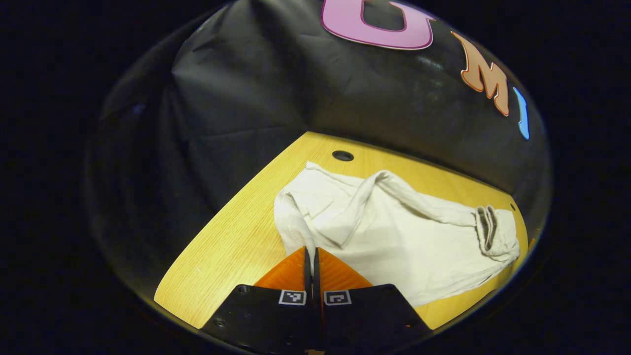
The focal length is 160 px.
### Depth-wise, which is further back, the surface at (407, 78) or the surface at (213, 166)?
the surface at (213, 166)

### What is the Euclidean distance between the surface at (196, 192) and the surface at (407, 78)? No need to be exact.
about 0.78 m

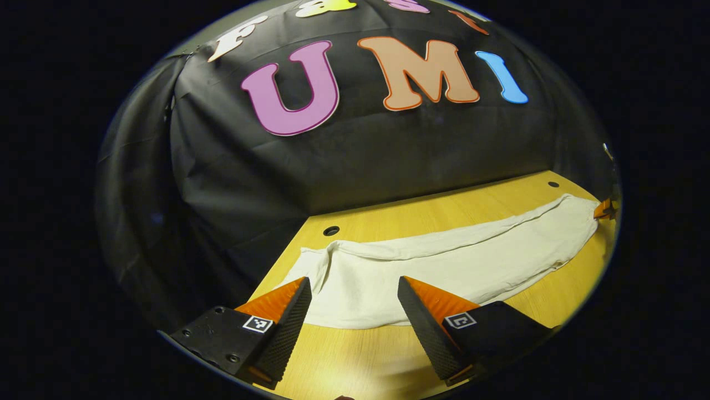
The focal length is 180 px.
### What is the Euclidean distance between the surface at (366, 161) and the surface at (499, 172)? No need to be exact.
about 0.49 m

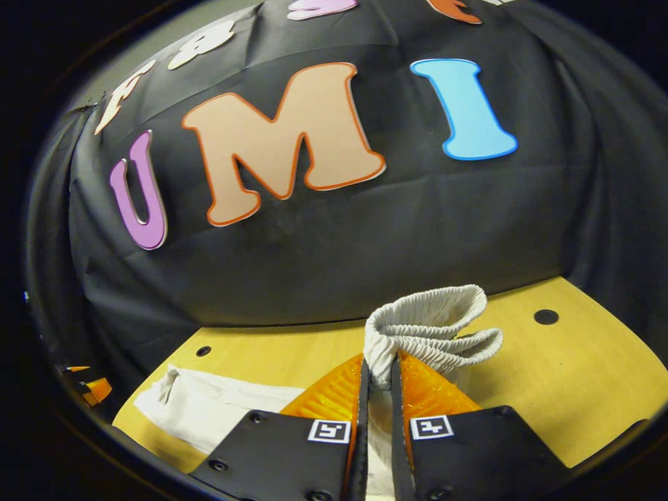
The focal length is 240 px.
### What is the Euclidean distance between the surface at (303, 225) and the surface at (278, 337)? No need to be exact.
about 0.29 m

